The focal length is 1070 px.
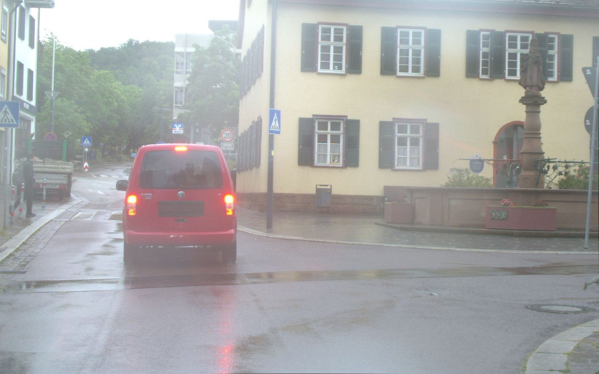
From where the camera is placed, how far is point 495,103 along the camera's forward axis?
35525mm

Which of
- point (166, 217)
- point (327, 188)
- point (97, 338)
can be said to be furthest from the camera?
point (327, 188)

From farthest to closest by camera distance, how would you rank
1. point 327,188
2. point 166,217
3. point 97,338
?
point 327,188
point 166,217
point 97,338

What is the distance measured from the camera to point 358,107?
35.0 metres

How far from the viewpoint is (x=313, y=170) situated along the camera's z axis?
34.8 meters

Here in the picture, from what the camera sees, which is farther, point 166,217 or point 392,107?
point 392,107

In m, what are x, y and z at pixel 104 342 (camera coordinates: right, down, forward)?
(-1.67, 1.37, 9.25)

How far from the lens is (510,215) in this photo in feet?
77.4

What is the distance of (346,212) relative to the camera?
34782 mm

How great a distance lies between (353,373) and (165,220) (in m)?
7.94

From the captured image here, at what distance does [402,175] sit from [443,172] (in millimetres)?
1381

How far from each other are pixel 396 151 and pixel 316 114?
114 inches

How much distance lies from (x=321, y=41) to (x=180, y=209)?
20.1 metres

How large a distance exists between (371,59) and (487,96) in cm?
406

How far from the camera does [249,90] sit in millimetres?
45279

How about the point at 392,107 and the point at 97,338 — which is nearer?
the point at 97,338

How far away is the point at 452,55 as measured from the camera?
1392 inches

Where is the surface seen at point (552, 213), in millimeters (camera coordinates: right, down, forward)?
(5593, 649, 23397)

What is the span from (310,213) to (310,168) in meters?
1.44

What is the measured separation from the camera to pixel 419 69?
1390 inches

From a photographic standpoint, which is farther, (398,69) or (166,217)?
(398,69)

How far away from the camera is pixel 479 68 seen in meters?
35.5

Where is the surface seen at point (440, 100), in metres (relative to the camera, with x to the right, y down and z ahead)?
(4.71, -2.73, 35.31)
